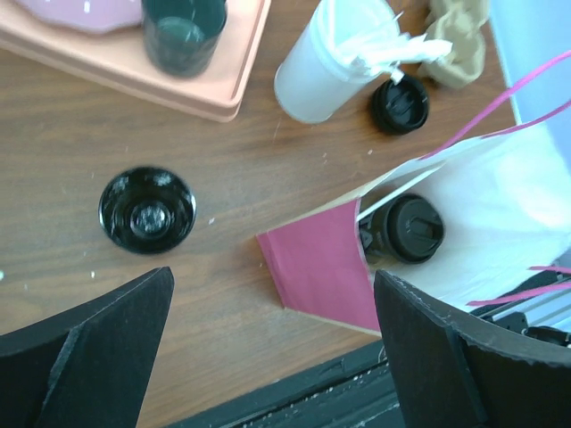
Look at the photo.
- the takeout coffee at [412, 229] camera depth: 41.9 cm
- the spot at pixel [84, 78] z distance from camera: 42.2 cm
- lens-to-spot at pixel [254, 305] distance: 46.4 cm
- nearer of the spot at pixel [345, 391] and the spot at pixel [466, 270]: the spot at pixel [466, 270]
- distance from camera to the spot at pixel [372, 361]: 51.9 cm
